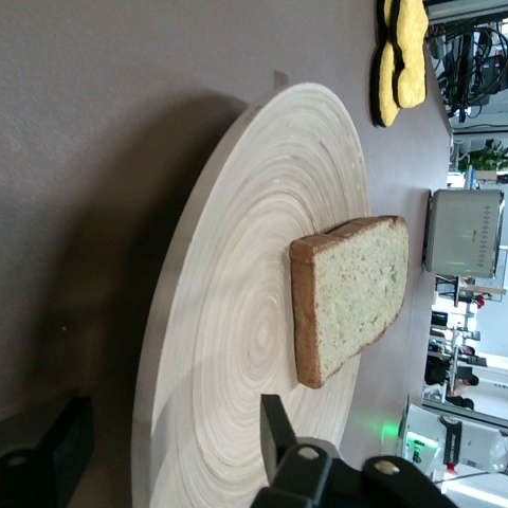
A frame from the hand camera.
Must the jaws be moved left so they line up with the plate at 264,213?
no
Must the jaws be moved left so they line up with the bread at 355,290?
no
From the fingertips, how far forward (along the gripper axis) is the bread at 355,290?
15.8 centimeters
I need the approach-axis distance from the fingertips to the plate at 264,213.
8.6 centimeters
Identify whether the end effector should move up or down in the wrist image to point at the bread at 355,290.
up
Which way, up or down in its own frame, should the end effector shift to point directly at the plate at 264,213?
up
